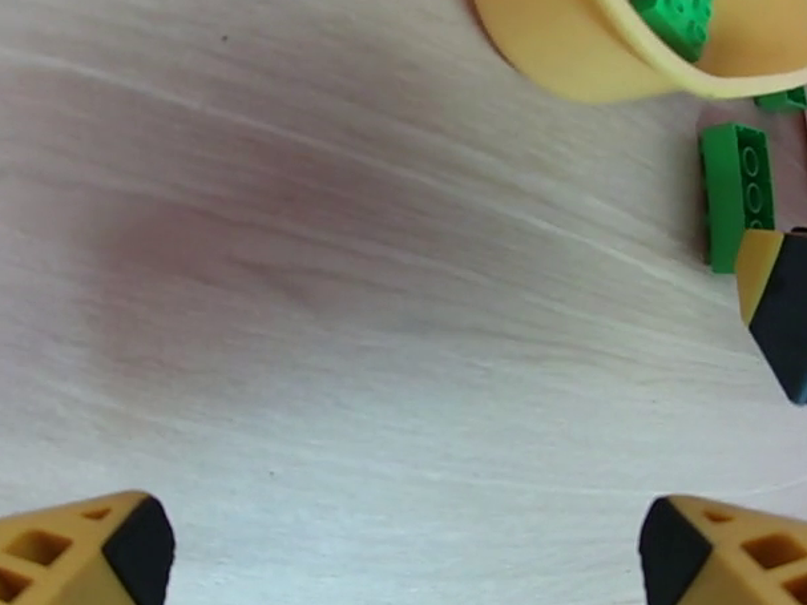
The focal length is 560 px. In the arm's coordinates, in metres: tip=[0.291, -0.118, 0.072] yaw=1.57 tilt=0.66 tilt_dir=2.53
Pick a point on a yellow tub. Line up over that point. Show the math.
Yellow tub: at (555, 11)
Spot straight below the gripper: (312, 441)
Gap right in the picture ≈ 0.052 m
Gap up in the picture ≈ 0.117 m
Picture right, in the arm's axes = (cos(yaw), sin(yaw)) = (cos(1.57), sin(1.57)) = (0.001, 1.000)
Picture up, in the arm's axes = (-sin(yaw), cos(yaw)) = (-1.000, 0.001)
Move = gap right * picture right + gap up * picture up = 0.052 * (0.001, 1.000) + 0.117 * (-1.000, 0.001) = (-0.117, 0.052) m
Goal = tip + move = (0.291, -0.118) + (-0.117, 0.052) = (0.174, -0.066) m
Distance to move = sqrt((-0.117)^2 + 0.052^2) = 0.128 m
Lined up before the move (within 0.02 m)? 0.128 >= 0.02, so no
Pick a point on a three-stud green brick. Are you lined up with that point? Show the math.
Three-stud green brick: at (735, 154)
Spot straight below the gripper: (312, 441)
Gap right in the picture ≈ 0.169 m
Gap up in the picture ≈ 0.097 m
Picture right, in the arm's axes = (cos(yaw), sin(yaw)) = (cos(1.57), sin(1.57)) = (0.001, 1.000)
Picture up, in the arm's axes = (-sin(yaw), cos(yaw)) = (-1.000, 0.001)
Move = gap right * picture right + gap up * picture up = 0.169 * (0.001, 1.000) + 0.097 * (-1.000, 0.001) = (-0.097, 0.169) m
Goal = tip + move = (0.291, -0.118) + (-0.097, 0.169) = (0.194, 0.051) m
Distance to move = sqrt((-0.097)^2 + 0.169^2) = 0.195 m
Lined up (within 0.02 m)? 0.195 >= 0.02, so no
